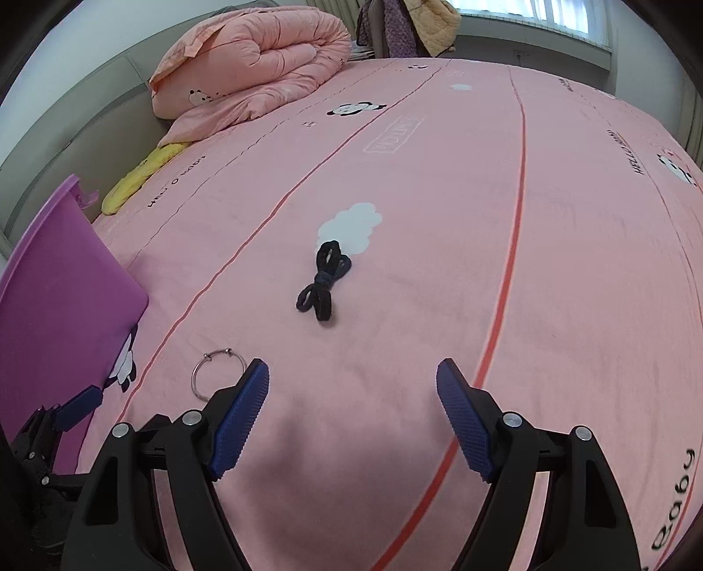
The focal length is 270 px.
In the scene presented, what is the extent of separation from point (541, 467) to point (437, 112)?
1.648 feet

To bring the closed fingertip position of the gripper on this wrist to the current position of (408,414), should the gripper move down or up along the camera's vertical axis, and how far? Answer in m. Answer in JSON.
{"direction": "down", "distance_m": 0.028}

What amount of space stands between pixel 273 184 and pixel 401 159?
0.558 ft

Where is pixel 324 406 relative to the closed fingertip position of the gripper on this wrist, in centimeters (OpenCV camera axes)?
(-1.9, 2.8, 2.6)

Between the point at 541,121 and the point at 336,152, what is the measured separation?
1.236 ft

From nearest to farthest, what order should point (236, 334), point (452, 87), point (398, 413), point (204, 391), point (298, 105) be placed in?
1. point (398, 413)
2. point (204, 391)
3. point (236, 334)
4. point (452, 87)
5. point (298, 105)

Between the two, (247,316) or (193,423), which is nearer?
(193,423)

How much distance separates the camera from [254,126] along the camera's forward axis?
582mm

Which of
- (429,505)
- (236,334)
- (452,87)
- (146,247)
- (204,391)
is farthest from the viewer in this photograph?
(452,87)

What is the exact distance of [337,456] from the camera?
135mm

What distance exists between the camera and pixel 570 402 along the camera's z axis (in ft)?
0.375

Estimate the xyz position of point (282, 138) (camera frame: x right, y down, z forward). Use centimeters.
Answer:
(-13.7, -31.2, 44.4)

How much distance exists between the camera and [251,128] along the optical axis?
572 mm

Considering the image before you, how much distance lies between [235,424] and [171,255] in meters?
0.324

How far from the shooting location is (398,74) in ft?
2.120

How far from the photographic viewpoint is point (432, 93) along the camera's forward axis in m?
0.454

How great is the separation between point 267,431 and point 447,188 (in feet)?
0.862

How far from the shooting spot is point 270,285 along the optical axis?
0.222 meters

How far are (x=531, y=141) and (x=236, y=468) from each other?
1.623 feet

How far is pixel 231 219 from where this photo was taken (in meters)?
0.306

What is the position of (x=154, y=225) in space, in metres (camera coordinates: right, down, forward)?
(-0.377, -0.141, 0.395)

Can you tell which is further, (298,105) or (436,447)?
(298,105)

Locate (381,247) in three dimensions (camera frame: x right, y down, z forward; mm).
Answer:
(23, -43, 218)

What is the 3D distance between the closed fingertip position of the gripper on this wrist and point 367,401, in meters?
0.033

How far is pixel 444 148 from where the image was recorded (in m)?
0.292

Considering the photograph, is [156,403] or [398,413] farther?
[156,403]

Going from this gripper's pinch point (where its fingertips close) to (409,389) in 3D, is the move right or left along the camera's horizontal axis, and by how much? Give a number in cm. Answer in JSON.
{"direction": "right", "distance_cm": 3.2}
